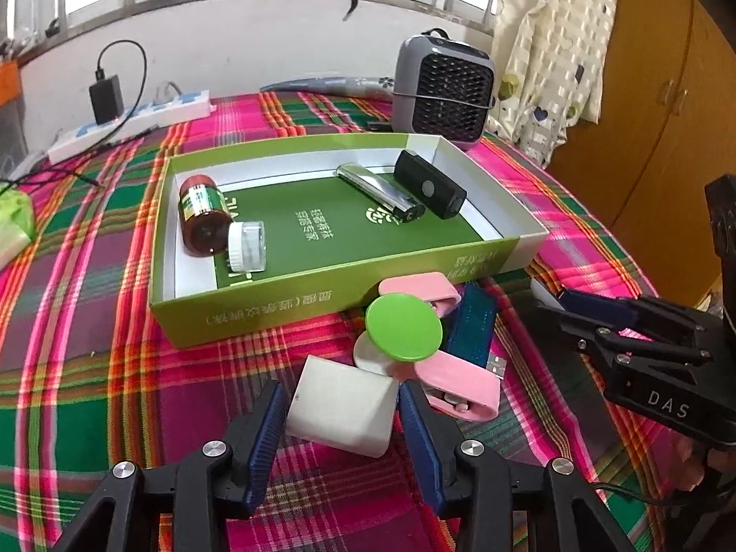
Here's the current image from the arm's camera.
Q: Suppose the green disc gets packed so it sits right over the power strip. In the photo, does the green disc move left or right?
A: Left
Q: If a sonar at the camera pinged, whose echo would come back first, the power strip or the brown bottle near (201, 215)?
A: The brown bottle
Q: Pulling the power strip toward the side edge of the photo it's closest to: right or left?
A: Left
Q: Suppose a depth sensor read the power strip as exactly as far away as the green disc, and the reading for the green disc was accurate. Was the reading for the power strip too high or too low?
A: Too low
Q: Moving from the white-capped jar to the green disc, does the horizontal pixel coordinate increase?
A: Yes
Q: If you covered the half of the photo that doesn't show the brown bottle near (201, 215), which half would stay visible, left or right?
A: Left
